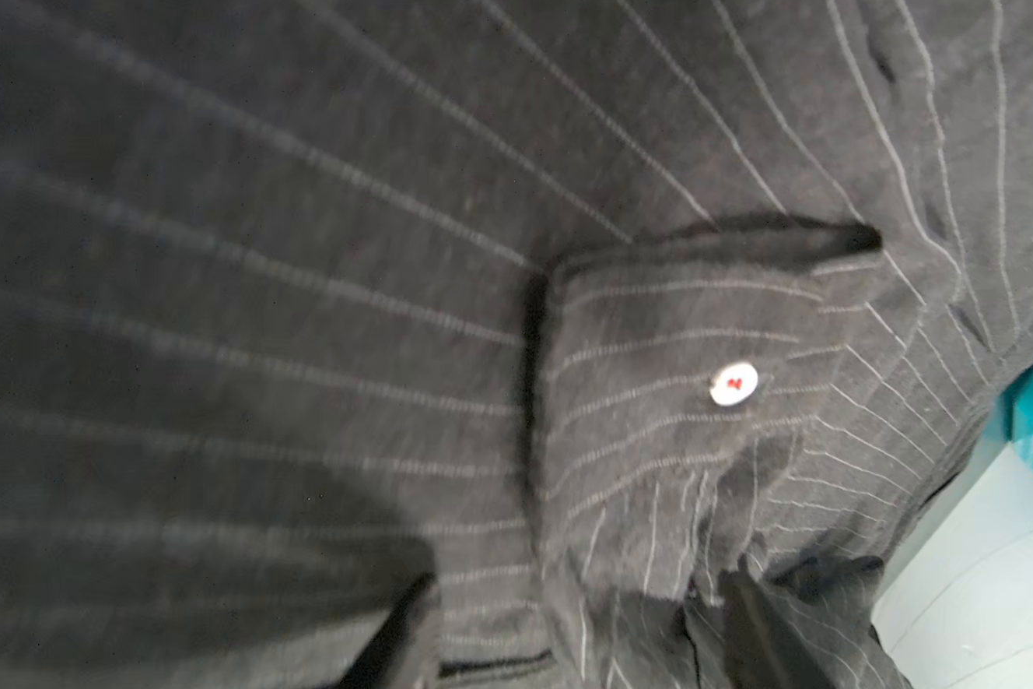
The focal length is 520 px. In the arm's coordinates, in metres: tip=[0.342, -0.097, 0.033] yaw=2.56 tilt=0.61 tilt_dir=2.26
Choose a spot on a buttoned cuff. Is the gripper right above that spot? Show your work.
Buttoned cuff: at (683, 379)
Going straight down, the gripper lands at: (522, 529)
Error right in the image ≈ 0.039 m
Error up in the image ≈ 0.021 m
Image right, in the arm's axes = (cos(yaw), sin(yaw)) = (cos(2.56), sin(2.56)) = (-0.836, 0.549)
Image up, in the arm's axes = (-sin(yaw), cos(yaw)) = (-0.549, -0.836)
Move = error right × image right + error up × image up = 0.039 × (-0.836, 0.549) + 0.021 × (-0.549, -0.836) = (-0.044, 0.004) m
Goal = tip + move = (0.342, -0.097) + (-0.044, 0.004) = (0.298, -0.093) m
Distance to move = √((-0.044)² + 0.004²) = 0.044 m
Lined up (within 0.02 m)? 0.044 ≥ 0.02, so no
